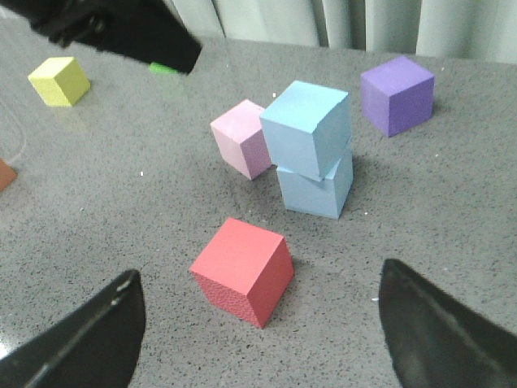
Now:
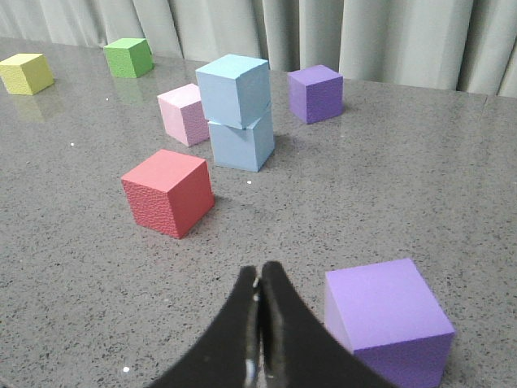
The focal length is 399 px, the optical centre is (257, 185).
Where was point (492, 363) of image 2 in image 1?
out of view
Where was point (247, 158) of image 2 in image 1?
[326, 206]
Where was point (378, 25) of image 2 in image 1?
out of view
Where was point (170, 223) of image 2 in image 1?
[250, 316]
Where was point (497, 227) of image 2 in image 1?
out of view
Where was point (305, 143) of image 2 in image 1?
[390, 169]
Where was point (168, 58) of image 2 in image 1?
[208, 40]
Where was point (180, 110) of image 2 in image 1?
[240, 145]
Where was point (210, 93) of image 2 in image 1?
[278, 141]
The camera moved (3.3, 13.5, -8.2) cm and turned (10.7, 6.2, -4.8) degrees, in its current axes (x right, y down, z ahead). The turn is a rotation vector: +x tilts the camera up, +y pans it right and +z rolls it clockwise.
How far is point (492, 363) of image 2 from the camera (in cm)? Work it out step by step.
In image 1: out of view, so can't triangulate
Depth ≈ 27.7 cm
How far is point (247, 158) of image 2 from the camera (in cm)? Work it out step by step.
In image 1: (326, 206)
Lens distortion: small
With the camera's turn undone = (326, 206) rotated by (-10.7, -6.2, 4.8) degrees = (278, 286)
Parallax in y = 286 - 158 = 128 px
Pixels from centre = 286 - 185 = 101 px
Depth = (focal length · move down - pixels from centre · move ahead) / parallax = (399 · 13.5 - 101 · (-8.2)) / 128 = (5386.5 - (-828.2)) / 128 = 6214.7 / 128 = 48.6 cm
